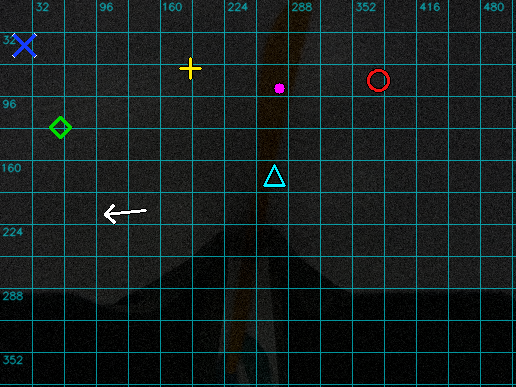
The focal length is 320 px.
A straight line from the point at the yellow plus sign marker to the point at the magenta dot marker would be 1.4 in long.
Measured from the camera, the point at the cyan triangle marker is 5.5 in away.
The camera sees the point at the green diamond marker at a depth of 5.1 in.
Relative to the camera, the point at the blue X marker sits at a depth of 4.6 in.
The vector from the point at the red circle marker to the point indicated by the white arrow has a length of 5.2 in.
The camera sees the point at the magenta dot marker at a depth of 5.0 in.
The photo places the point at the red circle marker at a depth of 5.0 in.
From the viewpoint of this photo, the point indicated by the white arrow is 5.7 in away.
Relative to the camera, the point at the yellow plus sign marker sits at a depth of 4.8 in.
